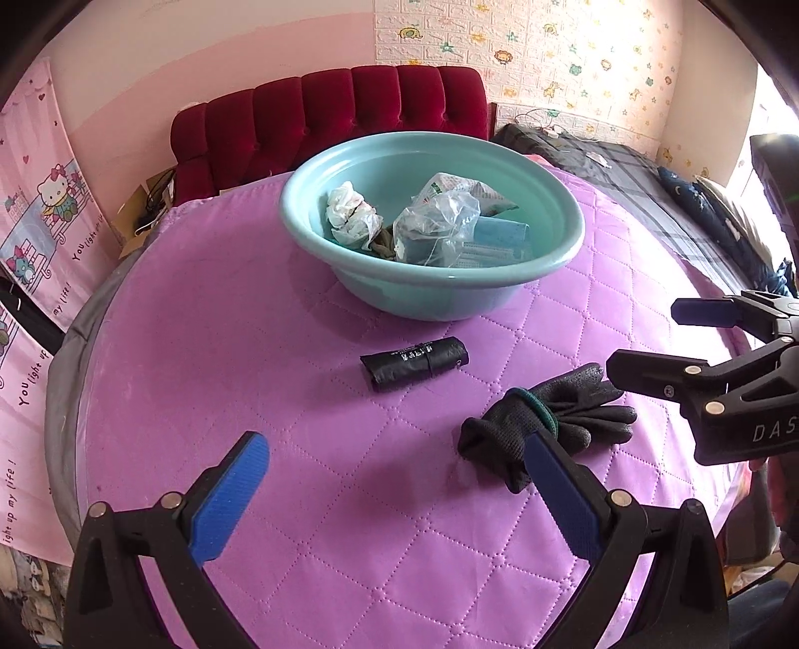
Determine whether the roll at pixel <414, 361> is narrower than 5 cm.
Options: No | Yes
Yes
quick check: the red tufted headboard at pixel <349, 115> or the roll at pixel <414, 361> closer to cam?
Options: the roll | the red tufted headboard
the roll
Looking at this picture, how long is the roll at pixel <414, 361>?
Options: 7.8 cm | 5.3 cm
7.8 cm
